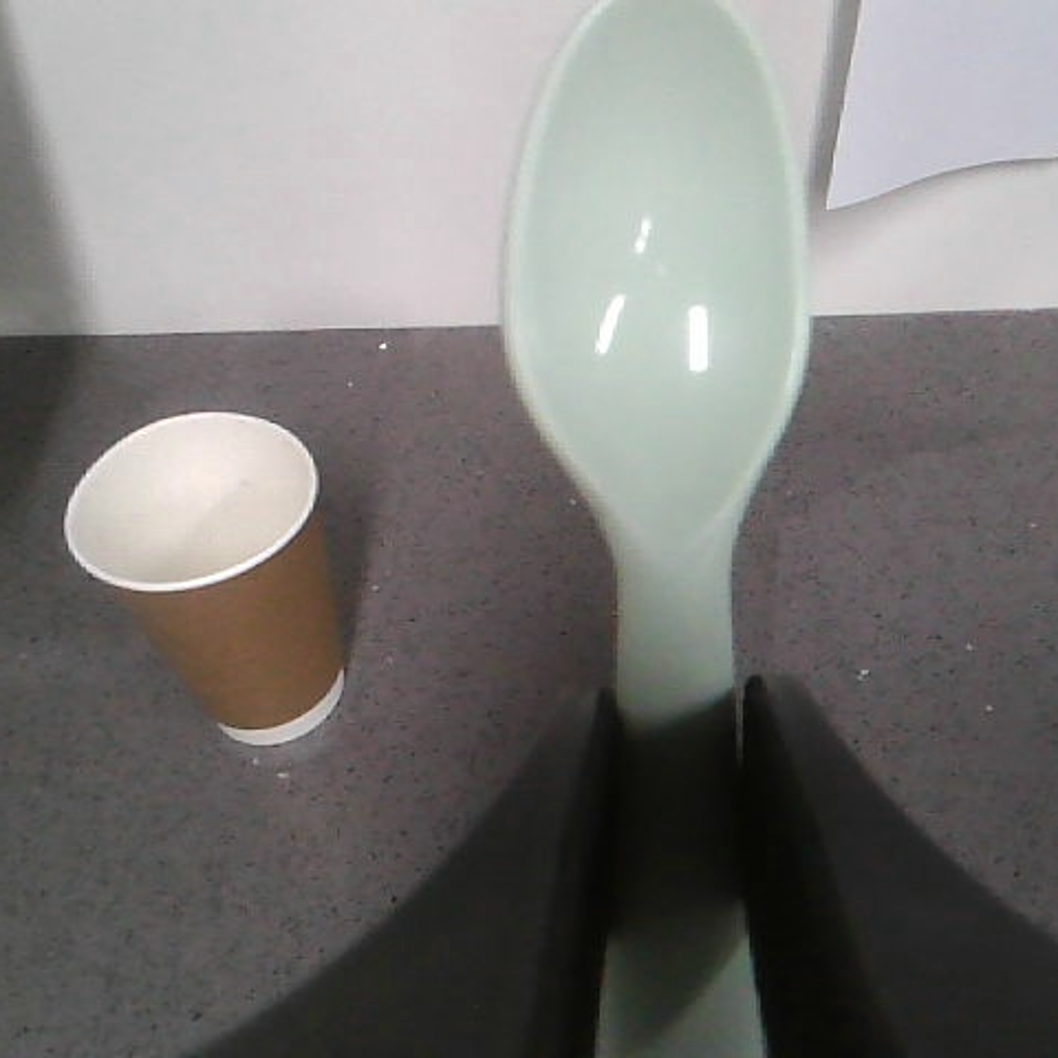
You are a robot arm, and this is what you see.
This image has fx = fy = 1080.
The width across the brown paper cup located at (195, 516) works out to 8 cm.
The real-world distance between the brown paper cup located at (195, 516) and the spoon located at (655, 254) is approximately 36 cm.
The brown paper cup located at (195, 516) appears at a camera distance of 45 cm.
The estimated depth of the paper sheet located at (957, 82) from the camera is 56 cm.
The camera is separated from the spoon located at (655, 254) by 14 cm.
